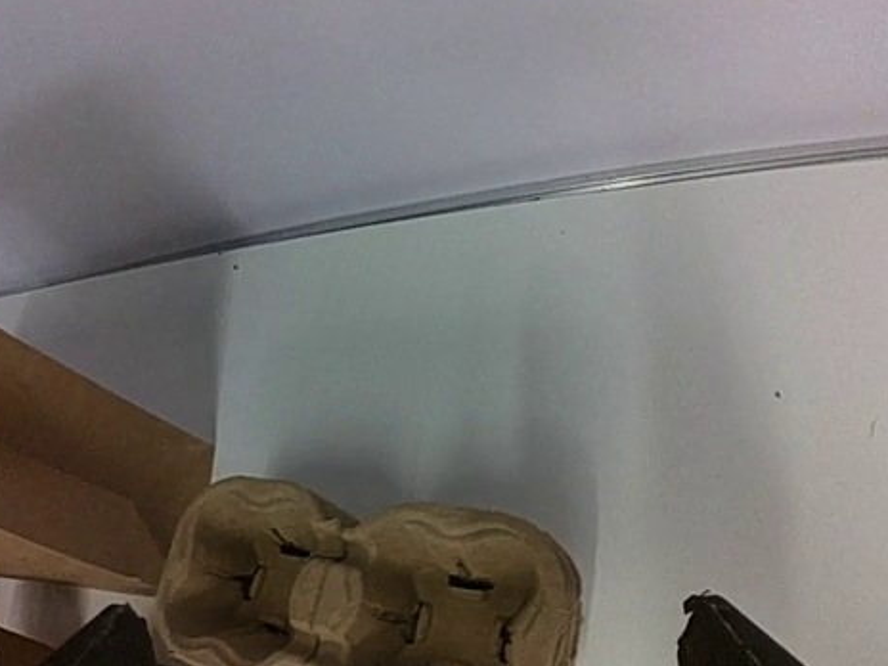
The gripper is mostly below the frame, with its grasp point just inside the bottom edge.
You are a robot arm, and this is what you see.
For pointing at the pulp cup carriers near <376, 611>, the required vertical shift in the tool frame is down.
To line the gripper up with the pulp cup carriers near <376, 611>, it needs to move 17 millimeters to the left.
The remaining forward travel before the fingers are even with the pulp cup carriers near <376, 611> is 128 millimeters.
